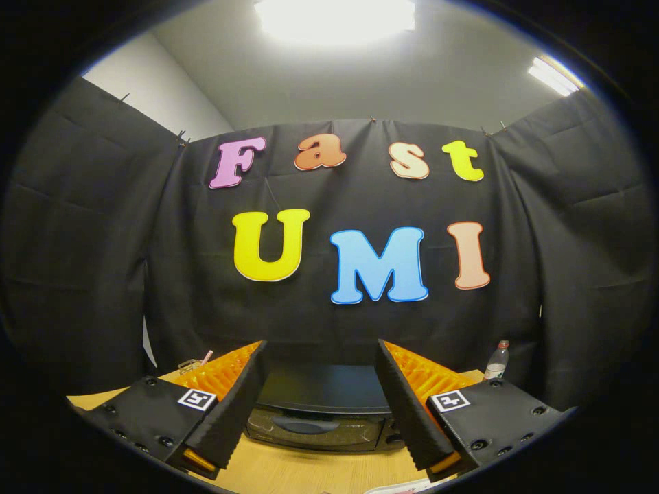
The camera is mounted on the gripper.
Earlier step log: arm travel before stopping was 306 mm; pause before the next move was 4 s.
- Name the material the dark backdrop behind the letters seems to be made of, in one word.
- Fabric
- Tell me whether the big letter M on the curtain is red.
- No, the letter M is blue.
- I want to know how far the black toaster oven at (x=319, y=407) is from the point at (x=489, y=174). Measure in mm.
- roughly 1240 millimeters
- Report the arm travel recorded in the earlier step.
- The recorded arm travel was 306 mm.
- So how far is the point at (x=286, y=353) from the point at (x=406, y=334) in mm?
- roughly 445 millimeters
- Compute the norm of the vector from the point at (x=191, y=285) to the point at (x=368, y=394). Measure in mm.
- roughly 840 millimeters
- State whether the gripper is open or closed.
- It is open.
